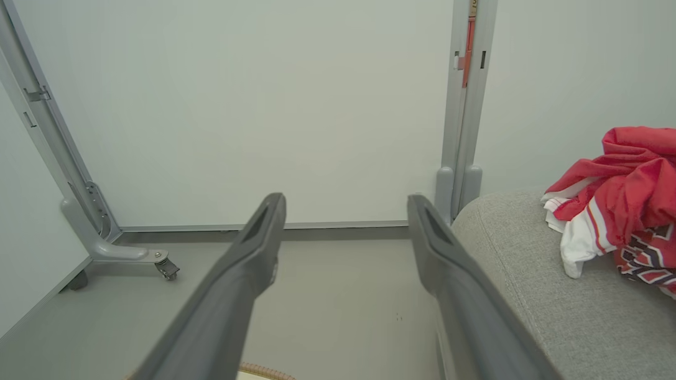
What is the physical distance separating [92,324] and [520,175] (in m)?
1.090

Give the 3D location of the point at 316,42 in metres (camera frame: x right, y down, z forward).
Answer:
(-0.044, -0.311, 0.629)

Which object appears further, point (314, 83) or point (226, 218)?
point (226, 218)

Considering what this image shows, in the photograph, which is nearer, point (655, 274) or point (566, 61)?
point (655, 274)

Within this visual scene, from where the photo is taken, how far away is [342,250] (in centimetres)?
85.5

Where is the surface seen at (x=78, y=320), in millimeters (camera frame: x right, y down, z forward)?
(-632, 319, 724)

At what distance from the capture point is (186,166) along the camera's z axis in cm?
79.3

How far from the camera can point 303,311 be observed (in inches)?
27.35

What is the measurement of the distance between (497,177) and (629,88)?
32.3cm

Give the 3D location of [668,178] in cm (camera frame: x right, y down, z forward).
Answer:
(24.8, -0.8, 21.9)

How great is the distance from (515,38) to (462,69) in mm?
114

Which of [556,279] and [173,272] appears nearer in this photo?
[556,279]

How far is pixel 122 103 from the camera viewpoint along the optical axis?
717 millimetres

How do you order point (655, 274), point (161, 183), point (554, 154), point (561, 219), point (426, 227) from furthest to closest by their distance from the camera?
point (161, 183)
point (554, 154)
point (561, 219)
point (655, 274)
point (426, 227)

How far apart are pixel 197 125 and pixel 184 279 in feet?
1.338

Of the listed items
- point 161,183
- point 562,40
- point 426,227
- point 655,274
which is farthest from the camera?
point 161,183

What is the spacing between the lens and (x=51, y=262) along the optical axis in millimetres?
688

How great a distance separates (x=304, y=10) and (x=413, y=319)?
68.1 centimetres

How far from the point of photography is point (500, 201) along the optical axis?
1.402ft

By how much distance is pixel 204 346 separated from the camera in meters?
0.060

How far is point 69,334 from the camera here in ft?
2.265

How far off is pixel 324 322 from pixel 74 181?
75.3 cm

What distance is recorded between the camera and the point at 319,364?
1.930 feet
